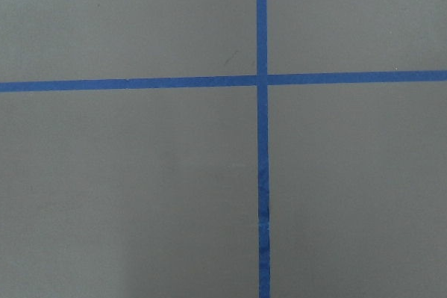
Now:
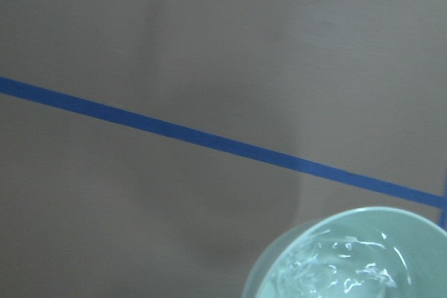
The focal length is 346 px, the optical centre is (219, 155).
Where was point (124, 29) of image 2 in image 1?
[365, 18]
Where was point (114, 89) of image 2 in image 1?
[370, 60]
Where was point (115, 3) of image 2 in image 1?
[354, 3]
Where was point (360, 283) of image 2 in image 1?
out of view
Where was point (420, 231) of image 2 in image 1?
out of view
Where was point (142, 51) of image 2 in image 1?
[381, 29]
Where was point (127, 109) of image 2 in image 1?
[383, 71]
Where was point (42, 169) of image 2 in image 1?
[337, 129]
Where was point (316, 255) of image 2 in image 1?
out of view
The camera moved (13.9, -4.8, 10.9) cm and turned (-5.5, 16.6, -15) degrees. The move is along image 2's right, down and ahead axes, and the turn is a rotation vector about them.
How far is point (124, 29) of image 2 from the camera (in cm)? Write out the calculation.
Match in image 1: (365, 18)
Lens distortion: small
Corrected for the turn = (365, 18) rotated by (5.5, -16.6, 15) degrees = (293, 21)
Parallax in x = 293 - 124 = 169 px
Pixels from centre = 293 - 219 = 74 px
Depth = (focal length * move right - pixels from centre * move ahead) / parallax = (346 * 13.9 - 74 * 10.9) / 169 = (4809.4 - 806.6) / 169 = 4002.8 / 169 = 23.7 cm
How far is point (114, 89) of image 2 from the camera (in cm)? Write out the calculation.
Match in image 1: (370, 60)
Lens distortion: small
Corrected for the turn = (370, 60) rotated by (5.5, -16.6, 15) degrees = (286, 61)
Parallax in x = 286 - 114 = 172 px
Pixels from centre = 286 - 219 = 67 px
Depth = (focal length * move right - pixels from centre * move ahead) / parallax = (346 * 13.9 - 67 * 10.9) / 172 = (4809.4 - 730.3) / 172 = 4079.1 / 172 = 23.7 cm
